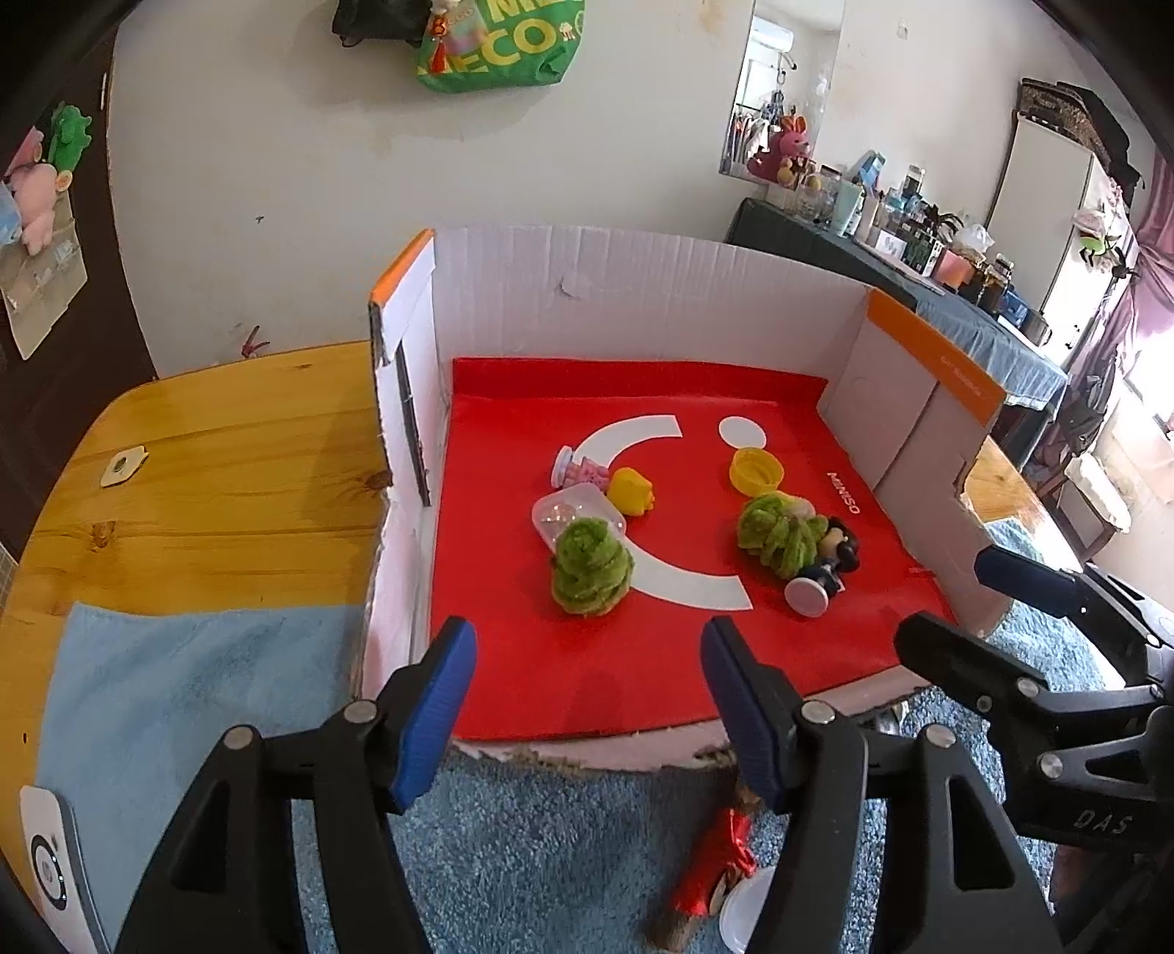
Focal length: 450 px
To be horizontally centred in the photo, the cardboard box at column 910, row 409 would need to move left.
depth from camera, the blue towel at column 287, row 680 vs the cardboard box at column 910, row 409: closer
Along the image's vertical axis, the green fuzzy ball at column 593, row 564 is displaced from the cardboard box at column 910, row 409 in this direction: down.
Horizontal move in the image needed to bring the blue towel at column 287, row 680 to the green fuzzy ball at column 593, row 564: right.
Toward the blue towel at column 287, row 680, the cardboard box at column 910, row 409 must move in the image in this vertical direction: down.
